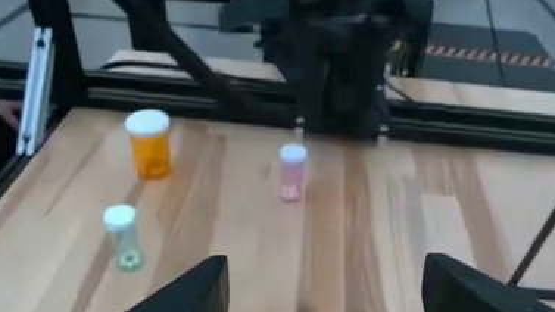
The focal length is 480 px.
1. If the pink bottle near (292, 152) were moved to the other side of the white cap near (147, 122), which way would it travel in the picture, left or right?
left
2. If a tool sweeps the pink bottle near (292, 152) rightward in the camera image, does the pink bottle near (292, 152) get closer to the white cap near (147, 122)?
no
